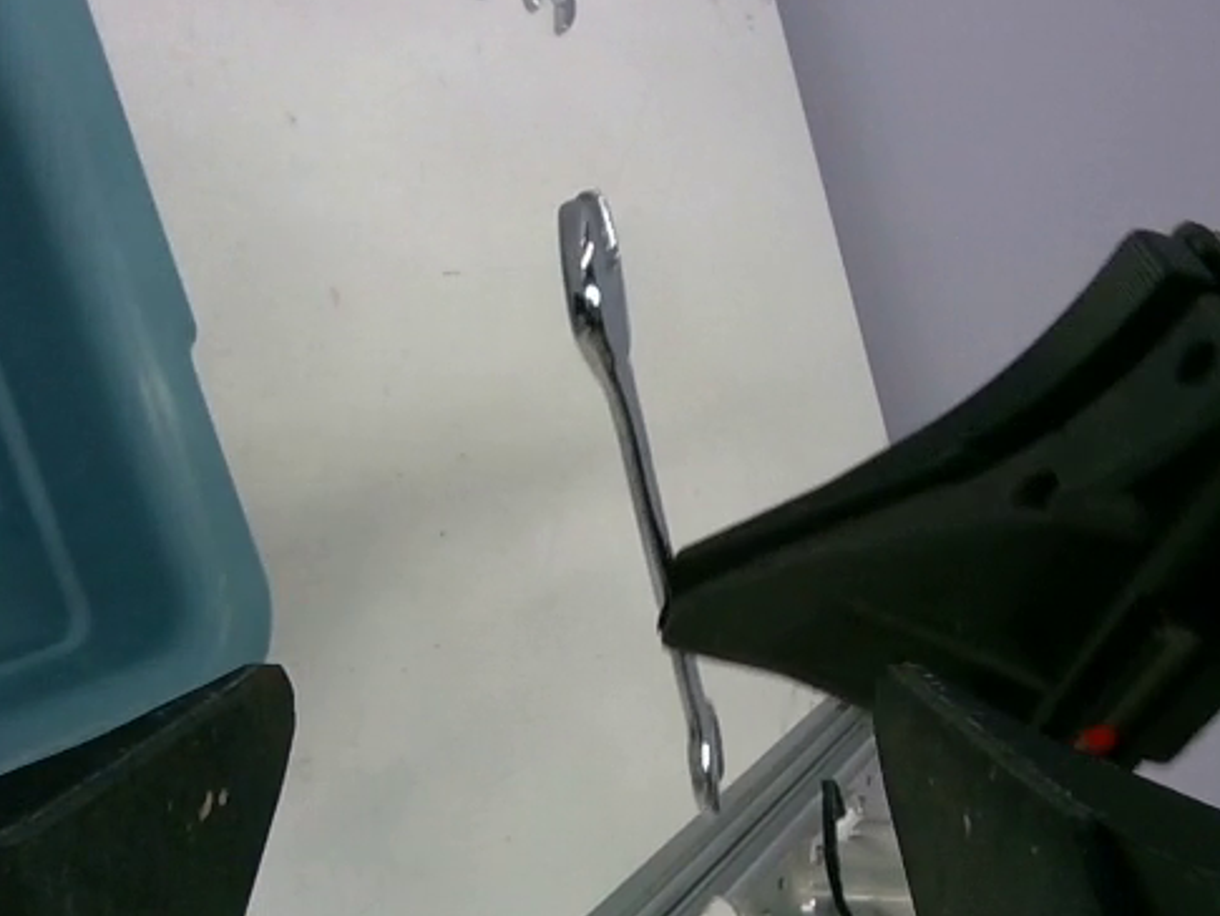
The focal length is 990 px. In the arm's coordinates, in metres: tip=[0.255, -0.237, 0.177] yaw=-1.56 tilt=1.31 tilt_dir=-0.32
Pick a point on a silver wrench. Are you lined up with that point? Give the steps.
Silver wrench: pixel (592, 260)
Where the gripper would land, going straight down: (65, 755)
Offset right in the picture ≈ 0.000 m
Offset up in the picture ≈ 0.073 m
Picture right, in the arm's axes = (cos(yaw), sin(yaw)) = (cos(-1.56), sin(-1.56)) = (0.011, -1.000)
Picture up, in the arm's axes = (-sin(yaw), cos(yaw)) = (1.000, 0.011)
Move = offset right × picture right + offset up × picture up = 0.000 × (0.011, -1.000) + 0.073 × (1.000, 0.011) = (0.073, 0.001) m
New position = tip + move = (0.255, -0.237) + (0.073, 0.001) = (0.328, -0.236) m
Length of the move = √(0.073² + 0.001²) = 0.073 m
Lined up (within 0.02 m)? 0.073 ≥ 0.02, so no
